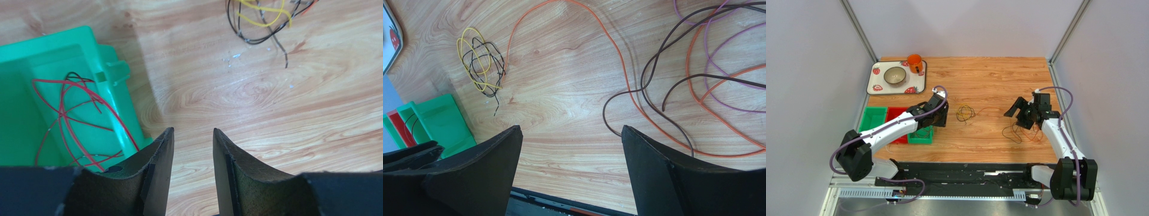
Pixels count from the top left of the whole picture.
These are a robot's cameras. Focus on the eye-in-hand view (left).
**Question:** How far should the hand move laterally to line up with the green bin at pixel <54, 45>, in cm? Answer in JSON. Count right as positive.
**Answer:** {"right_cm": -9.3}

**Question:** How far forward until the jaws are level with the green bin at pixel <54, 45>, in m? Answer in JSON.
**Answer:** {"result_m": 0.034}

